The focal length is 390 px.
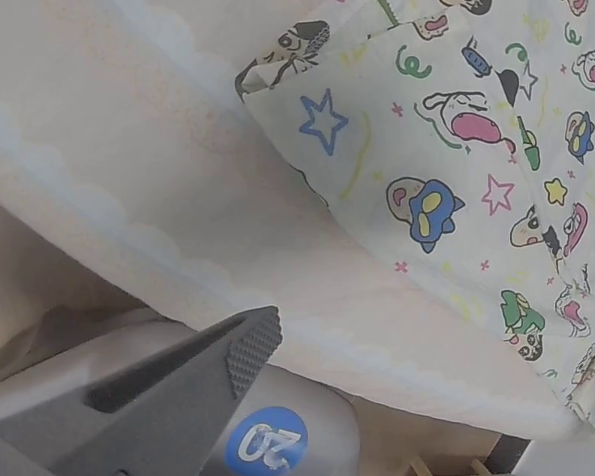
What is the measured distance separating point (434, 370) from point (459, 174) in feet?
0.480

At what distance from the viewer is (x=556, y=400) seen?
0.348m

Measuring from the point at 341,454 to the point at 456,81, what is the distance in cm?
48.5

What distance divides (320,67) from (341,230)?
0.088 m

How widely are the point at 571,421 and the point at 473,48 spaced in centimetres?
44.5

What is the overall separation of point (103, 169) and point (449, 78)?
17.8 cm

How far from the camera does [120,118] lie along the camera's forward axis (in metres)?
0.170

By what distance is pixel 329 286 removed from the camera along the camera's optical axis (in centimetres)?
22.3

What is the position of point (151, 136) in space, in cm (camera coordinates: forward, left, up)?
(17.6, 6.6, 4.1)

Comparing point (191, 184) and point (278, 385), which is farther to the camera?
point (278, 385)

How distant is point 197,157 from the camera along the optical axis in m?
0.184

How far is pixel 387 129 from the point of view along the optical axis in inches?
7.51

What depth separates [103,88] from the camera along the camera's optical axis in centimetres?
16.4

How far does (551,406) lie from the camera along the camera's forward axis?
35.0cm

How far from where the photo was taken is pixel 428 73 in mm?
191

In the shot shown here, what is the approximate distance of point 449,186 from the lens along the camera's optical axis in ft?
0.696

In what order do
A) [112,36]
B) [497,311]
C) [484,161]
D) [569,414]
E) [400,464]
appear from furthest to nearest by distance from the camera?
[400,464]
[569,414]
[497,311]
[484,161]
[112,36]

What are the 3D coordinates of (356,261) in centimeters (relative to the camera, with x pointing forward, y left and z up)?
(22.3, -3.2, -1.3)

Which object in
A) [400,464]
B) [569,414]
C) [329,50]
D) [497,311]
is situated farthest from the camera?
[400,464]

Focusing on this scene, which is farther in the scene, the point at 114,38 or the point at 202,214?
the point at 202,214

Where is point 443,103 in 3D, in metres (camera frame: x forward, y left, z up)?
(0.197, -0.078, 0.073)

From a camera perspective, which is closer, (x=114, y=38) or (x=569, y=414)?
(x=114, y=38)

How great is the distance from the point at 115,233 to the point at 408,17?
181 mm
